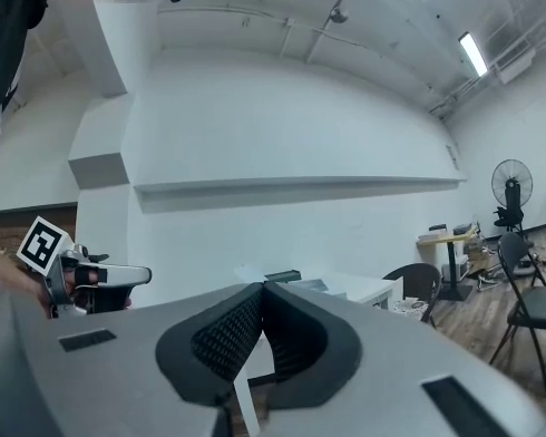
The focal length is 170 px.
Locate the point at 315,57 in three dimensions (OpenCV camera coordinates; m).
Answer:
(0.575, -1.994, 1.549)

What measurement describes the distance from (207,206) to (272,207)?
1.519 feet

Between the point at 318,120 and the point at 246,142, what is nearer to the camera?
the point at 246,142

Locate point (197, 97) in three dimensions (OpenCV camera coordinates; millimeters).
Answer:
(-593, -953, 1064)

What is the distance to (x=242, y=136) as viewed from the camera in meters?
1.104

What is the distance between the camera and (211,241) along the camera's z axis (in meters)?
1.076

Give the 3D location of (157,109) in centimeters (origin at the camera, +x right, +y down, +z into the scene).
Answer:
(-86.9, -80.5, 95.4)

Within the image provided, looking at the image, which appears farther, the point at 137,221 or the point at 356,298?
the point at 137,221

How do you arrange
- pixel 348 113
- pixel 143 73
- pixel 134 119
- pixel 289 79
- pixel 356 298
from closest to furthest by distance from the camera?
pixel 356 298 → pixel 134 119 → pixel 143 73 → pixel 289 79 → pixel 348 113

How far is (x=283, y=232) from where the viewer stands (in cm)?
122.8

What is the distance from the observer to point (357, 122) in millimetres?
1515

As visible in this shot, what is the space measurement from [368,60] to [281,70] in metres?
1.394

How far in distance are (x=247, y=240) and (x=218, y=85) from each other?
1313 millimetres

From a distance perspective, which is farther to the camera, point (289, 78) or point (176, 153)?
point (289, 78)

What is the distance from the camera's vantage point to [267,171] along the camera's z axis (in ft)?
3.630

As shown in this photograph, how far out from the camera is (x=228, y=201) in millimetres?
1157

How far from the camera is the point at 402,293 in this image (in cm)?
115.8

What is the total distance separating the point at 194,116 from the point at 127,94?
0.518 metres

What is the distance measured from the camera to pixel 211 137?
103.7 centimetres

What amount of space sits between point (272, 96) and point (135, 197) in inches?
53.34

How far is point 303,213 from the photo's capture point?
1.304 m

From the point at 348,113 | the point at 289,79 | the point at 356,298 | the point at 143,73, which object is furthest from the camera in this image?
the point at 348,113

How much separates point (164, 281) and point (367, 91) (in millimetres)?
3014
